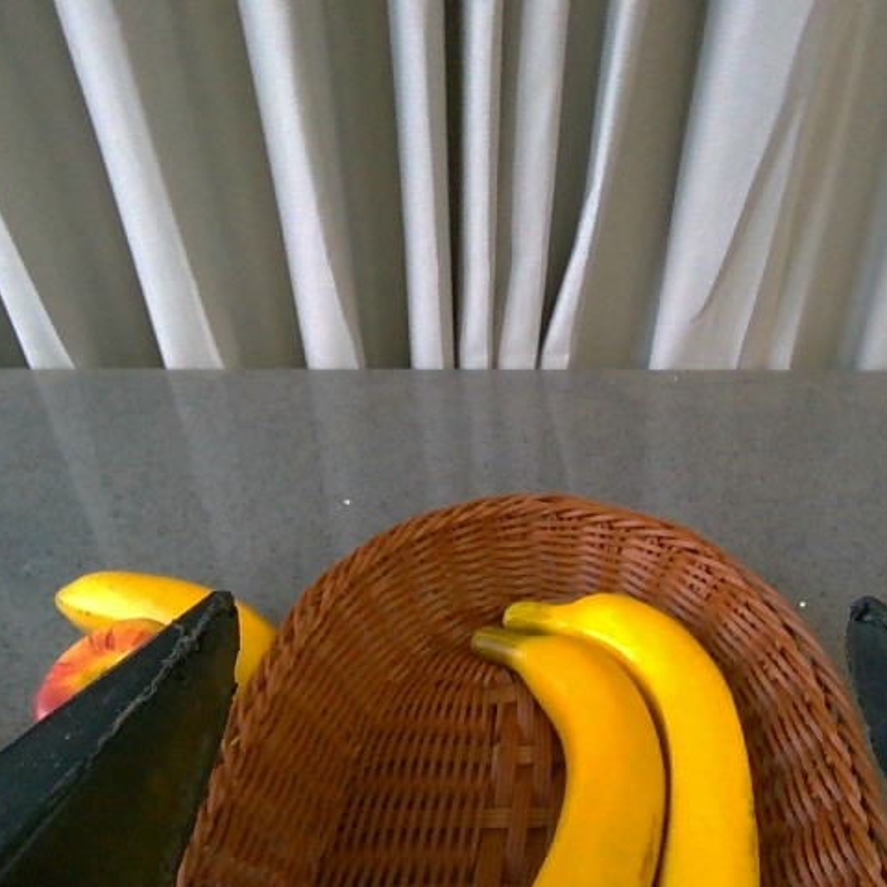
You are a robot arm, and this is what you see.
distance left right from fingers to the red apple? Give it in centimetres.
18.6 left

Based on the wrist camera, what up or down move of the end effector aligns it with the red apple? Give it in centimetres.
18.1 down

